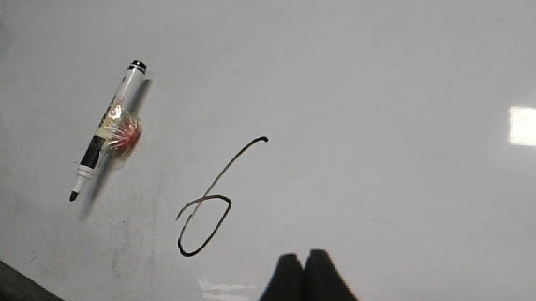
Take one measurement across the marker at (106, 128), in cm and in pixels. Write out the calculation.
True span ≈ 14.1 cm
Endpoints: (69, 200), (141, 62)
Apparent span = √((141 - 69)² + (200 - 62)²) = 156 px
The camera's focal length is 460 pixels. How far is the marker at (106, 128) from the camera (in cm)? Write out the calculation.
Depth = focal length · true span / apparent span = 460 · 14.1 / 156 = 41.6 cm
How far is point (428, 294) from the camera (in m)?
0.247
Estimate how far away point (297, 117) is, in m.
0.344
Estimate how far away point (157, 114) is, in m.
0.428
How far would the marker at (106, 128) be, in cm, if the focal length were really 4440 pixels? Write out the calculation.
Depth = focal length · true span / apparent span = 4440 · 14.1 / 156 = 401.3 cm
